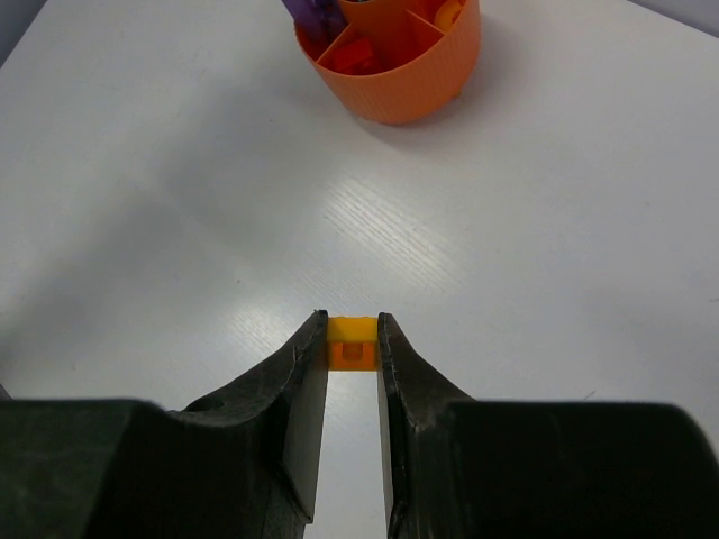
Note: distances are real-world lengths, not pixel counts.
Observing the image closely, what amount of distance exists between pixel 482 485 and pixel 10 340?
65.5 centimetres

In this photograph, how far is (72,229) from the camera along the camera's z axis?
1.700 ft

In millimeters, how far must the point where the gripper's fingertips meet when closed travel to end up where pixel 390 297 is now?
252

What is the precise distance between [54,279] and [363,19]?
0.46 meters

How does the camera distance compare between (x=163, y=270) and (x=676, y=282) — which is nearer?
(x=676, y=282)

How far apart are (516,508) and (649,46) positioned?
0.46m

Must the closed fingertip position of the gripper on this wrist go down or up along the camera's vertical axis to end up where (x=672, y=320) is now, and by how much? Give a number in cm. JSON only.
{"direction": "down", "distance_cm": 2.3}

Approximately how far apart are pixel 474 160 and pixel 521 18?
143 millimetres

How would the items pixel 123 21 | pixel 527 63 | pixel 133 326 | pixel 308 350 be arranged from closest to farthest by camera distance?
pixel 308 350, pixel 527 63, pixel 133 326, pixel 123 21

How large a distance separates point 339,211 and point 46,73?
1.532 feet

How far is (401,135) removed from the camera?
0.42 meters

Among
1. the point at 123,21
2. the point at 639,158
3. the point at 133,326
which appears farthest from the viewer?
the point at 123,21

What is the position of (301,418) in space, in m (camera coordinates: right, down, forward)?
(-0.010, 0.022, 0.065)

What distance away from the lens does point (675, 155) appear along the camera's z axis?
1.160 ft

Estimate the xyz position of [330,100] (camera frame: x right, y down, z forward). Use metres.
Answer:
(-0.039, -0.170, 0.449)

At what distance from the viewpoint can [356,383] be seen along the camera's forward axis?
8.7 cm

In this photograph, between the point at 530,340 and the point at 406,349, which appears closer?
the point at 406,349

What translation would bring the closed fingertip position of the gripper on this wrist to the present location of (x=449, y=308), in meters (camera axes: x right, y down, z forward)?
(0.076, 0.017, 0.235)

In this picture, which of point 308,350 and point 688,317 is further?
point 688,317

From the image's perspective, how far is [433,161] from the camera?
40.9 cm

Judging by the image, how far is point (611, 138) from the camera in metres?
0.37

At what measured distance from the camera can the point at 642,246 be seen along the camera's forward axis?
350 mm

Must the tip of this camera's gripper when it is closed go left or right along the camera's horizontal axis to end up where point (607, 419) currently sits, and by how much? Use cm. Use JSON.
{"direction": "right", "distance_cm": 2.4}

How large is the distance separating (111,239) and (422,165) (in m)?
0.36

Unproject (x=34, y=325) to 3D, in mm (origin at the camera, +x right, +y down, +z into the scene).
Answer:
(-392, 68, 511)

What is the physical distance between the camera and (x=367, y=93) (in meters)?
0.35

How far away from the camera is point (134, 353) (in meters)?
0.47
